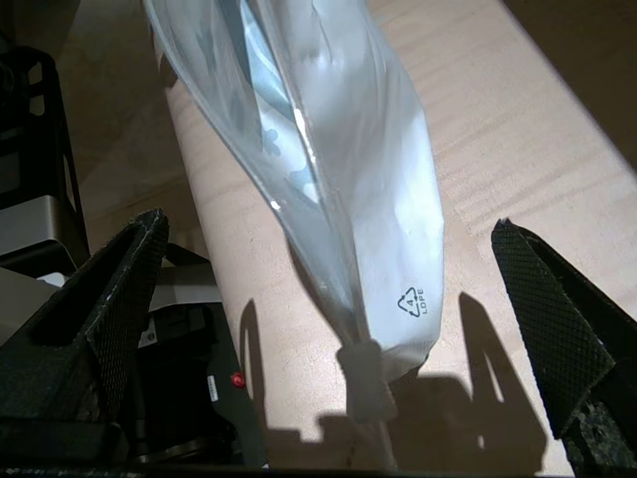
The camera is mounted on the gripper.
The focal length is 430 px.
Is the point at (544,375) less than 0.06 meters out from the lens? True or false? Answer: False
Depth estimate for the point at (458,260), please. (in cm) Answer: Roughly 20.5 centimeters
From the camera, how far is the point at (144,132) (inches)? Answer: Roughly 49.4 inches
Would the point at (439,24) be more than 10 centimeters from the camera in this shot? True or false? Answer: True
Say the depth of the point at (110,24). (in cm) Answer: Roughly 145.9 centimeters
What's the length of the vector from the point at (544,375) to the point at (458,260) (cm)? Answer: Roughly 11.1 centimeters
